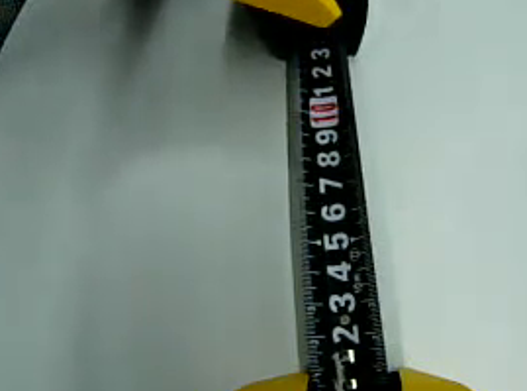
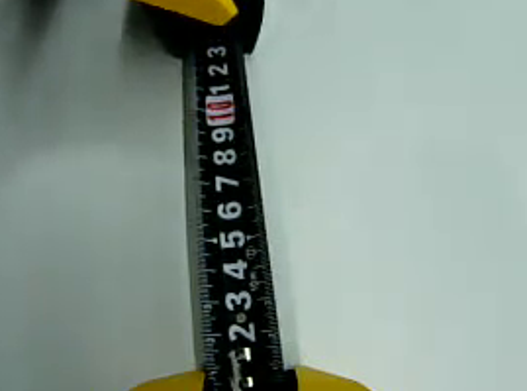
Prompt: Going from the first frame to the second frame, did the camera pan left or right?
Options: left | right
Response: right

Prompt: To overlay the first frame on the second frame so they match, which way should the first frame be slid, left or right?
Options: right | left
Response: left

